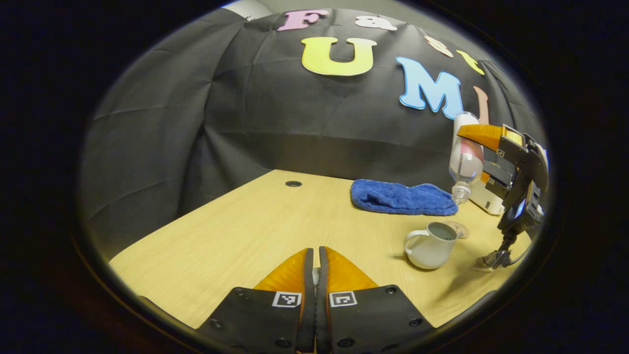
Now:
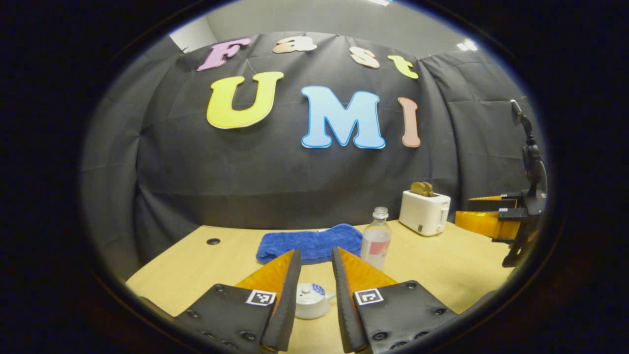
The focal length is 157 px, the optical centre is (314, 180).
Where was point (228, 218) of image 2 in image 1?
[311, 162]
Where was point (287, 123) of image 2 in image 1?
[383, 82]
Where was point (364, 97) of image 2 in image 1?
[448, 77]
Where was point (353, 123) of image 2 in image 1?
[441, 95]
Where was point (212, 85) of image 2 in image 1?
[303, 41]
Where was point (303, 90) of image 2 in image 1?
[398, 59]
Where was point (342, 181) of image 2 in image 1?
[430, 144]
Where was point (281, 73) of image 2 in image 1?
[373, 42]
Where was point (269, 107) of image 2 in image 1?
[370, 64]
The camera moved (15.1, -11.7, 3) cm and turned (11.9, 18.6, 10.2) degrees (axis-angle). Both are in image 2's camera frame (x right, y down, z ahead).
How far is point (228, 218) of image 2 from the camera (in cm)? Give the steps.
Same point in image 1: (311, 162)
Lens distortion: too large to triangulate
Depth by eye ≈ 58.9 cm
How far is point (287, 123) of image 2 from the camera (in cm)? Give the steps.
Same point in image 1: (383, 82)
Lens distortion: too large to triangulate
Depth by eye ≈ 58.9 cm
